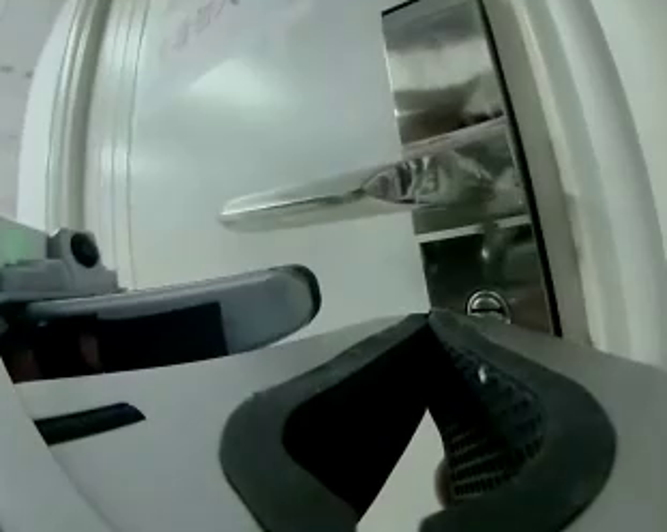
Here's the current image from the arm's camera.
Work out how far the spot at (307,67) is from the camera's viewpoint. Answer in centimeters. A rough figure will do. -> 22 cm
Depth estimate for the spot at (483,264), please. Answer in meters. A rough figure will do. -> 0.16 m
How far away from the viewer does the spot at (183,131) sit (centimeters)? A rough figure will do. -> 33 cm
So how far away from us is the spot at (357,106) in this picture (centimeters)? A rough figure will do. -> 20 cm
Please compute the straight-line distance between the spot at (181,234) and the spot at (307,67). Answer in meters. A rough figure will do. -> 0.23 m
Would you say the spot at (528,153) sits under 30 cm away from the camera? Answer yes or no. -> yes
